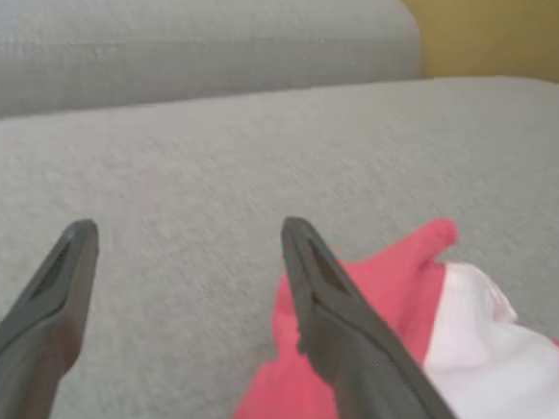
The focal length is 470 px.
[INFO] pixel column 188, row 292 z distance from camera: 18.6 centimeters
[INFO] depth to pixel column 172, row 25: 39.7 centimeters
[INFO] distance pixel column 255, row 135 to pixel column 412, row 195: 9.5 centimeters
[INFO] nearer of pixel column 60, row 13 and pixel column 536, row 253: Pixel column 536, row 253
